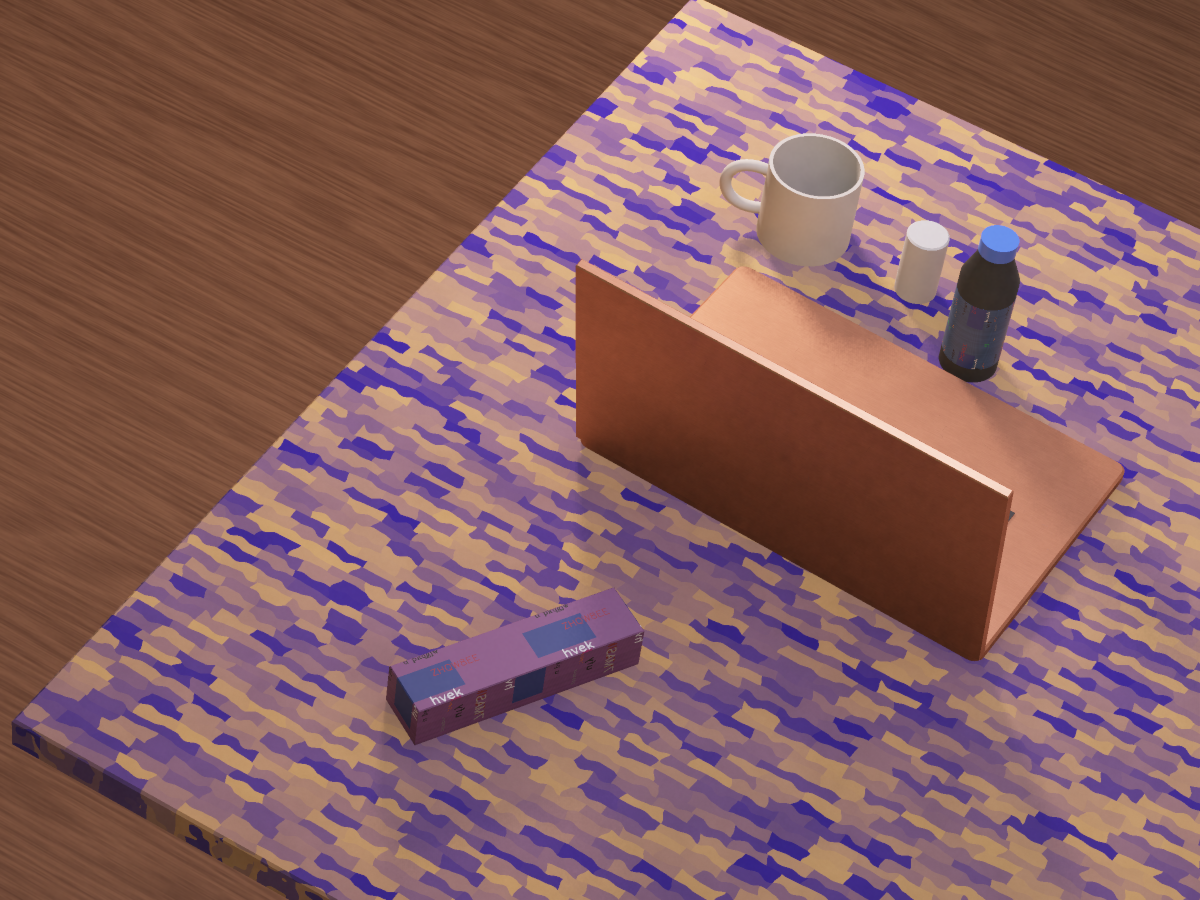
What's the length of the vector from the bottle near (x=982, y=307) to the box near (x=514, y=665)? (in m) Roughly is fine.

0.5

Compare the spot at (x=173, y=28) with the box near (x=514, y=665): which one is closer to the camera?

box near (x=514, y=665)

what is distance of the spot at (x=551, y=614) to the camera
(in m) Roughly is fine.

2.6

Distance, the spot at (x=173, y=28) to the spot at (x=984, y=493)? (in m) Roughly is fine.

2.0

